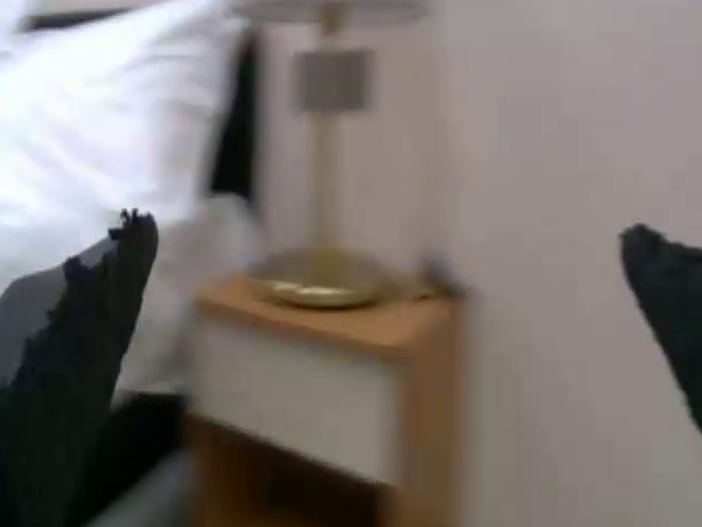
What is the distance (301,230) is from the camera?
123.2 centimetres

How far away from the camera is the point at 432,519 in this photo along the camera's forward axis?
94.3 cm

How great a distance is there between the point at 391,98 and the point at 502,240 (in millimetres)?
304

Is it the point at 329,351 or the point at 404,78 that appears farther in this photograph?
the point at 404,78

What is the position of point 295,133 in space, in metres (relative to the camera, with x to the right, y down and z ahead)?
(-0.123, -0.216, 1.218)

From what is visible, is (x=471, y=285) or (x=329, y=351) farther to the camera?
(x=471, y=285)

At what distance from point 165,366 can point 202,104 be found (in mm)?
434

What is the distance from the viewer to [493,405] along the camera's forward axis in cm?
107.2

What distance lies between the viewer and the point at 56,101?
1060 millimetres

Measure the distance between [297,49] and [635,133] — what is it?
0.670 meters

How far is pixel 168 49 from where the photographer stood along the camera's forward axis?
43.80 inches

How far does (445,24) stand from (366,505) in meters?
0.728

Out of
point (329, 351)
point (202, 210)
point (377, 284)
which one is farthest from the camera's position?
point (202, 210)

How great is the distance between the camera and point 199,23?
115.7 cm

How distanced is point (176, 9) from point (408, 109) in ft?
1.716

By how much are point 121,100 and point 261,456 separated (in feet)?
1.921

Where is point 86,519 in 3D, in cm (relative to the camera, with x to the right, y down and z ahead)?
(-39.1, 28.3, 82.0)

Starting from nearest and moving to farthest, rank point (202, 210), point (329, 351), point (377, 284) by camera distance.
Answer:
1. point (329, 351)
2. point (377, 284)
3. point (202, 210)

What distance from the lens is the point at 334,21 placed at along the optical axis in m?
0.887

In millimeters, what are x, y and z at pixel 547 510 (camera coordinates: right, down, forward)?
(361, 341, 1042)

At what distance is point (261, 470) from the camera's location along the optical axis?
112.0 cm

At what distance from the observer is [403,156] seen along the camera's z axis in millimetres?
1112
